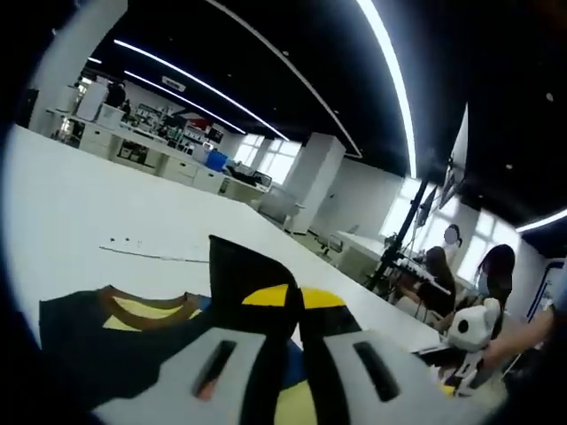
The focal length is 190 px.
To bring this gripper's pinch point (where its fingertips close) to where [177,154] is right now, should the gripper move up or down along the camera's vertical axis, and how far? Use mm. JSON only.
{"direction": "up", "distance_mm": 738}

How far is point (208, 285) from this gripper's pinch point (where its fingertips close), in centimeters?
21.9

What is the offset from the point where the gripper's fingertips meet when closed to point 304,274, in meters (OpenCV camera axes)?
(0.038, 0.139, 0.381)

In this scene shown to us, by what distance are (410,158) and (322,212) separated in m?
2.689

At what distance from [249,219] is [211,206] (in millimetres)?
181

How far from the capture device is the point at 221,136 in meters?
4.626

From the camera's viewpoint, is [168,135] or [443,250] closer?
[443,250]

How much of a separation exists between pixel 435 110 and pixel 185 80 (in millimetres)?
5723

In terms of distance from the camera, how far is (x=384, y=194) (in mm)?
4252

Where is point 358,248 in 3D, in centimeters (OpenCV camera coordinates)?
(72.6, 44.0, 191.2)

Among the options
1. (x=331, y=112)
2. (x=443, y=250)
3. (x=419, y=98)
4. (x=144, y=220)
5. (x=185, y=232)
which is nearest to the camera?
(x=144, y=220)

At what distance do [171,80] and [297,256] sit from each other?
19.794 feet

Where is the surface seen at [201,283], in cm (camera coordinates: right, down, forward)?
(-15.2, 12.7, 26.8)

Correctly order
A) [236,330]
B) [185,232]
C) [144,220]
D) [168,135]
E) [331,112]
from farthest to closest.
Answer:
1. [168,135]
2. [331,112]
3. [185,232]
4. [144,220]
5. [236,330]

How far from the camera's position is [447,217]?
318.9cm

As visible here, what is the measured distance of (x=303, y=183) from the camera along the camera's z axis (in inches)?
168.51

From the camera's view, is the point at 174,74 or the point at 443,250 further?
the point at 174,74

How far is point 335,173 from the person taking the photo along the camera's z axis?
458.5 centimetres

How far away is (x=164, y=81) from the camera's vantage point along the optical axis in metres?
3.420

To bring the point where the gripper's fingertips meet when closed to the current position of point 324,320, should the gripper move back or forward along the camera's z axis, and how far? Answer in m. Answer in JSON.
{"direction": "back", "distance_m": 0.046}

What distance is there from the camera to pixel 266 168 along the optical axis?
221.27 inches

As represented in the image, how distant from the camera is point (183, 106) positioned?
186.56 inches

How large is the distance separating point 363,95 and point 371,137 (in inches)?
50.31

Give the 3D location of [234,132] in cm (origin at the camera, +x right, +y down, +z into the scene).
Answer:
(-196.2, -258.4, 578.2)

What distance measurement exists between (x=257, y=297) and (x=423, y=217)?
162.9 centimetres

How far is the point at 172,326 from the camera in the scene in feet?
0.482

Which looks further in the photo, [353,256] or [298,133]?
[298,133]
